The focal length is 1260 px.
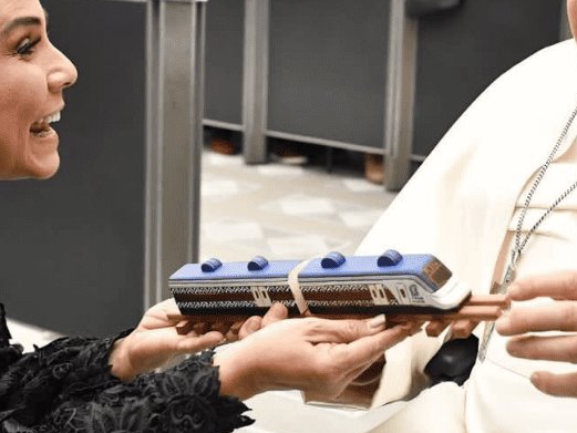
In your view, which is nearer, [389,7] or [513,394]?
[513,394]

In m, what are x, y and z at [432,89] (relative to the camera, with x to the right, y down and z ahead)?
(0.84, -0.74, 7.26)

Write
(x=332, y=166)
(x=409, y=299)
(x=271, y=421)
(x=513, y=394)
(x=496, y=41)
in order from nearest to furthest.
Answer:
(x=409, y=299) → (x=513, y=394) → (x=271, y=421) → (x=496, y=41) → (x=332, y=166)

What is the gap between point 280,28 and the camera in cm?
793

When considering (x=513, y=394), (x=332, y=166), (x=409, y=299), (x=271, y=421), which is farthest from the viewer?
(x=332, y=166)

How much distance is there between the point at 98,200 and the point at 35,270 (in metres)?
0.46

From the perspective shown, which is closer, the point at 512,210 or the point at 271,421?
the point at 512,210

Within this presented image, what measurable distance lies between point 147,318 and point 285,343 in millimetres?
459

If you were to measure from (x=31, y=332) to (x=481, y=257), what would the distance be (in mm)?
2998

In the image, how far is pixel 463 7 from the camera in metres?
7.01

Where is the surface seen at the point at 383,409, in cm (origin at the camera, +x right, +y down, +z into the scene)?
(32, 64, 421)

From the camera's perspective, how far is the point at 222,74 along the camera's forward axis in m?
8.35

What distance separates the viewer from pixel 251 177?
7772 mm

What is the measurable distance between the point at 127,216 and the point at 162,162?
27cm

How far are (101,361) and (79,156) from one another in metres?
2.52

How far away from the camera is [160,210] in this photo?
430 centimetres

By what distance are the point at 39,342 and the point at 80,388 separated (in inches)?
107

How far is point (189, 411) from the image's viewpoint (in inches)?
64.6

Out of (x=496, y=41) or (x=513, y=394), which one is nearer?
(x=513, y=394)

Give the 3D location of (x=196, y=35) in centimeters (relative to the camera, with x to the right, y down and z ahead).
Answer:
(-30, -60, 418)

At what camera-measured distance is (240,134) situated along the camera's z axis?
28.7 ft

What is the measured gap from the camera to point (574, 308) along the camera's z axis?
151 centimetres

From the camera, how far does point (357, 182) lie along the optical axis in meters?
7.72
